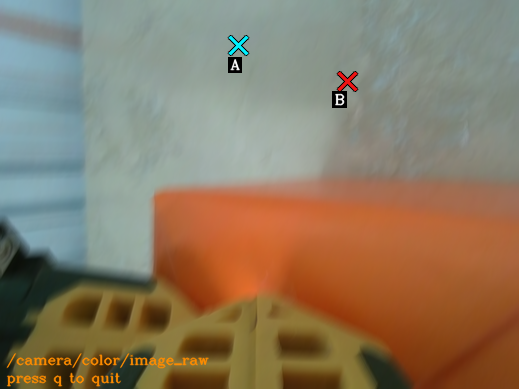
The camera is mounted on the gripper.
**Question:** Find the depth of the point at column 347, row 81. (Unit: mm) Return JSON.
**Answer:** {"result_mm": 241}

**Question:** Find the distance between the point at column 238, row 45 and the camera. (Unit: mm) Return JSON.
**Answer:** {"result_mm": 307}

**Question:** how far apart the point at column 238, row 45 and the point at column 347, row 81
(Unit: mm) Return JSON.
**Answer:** {"result_mm": 122}

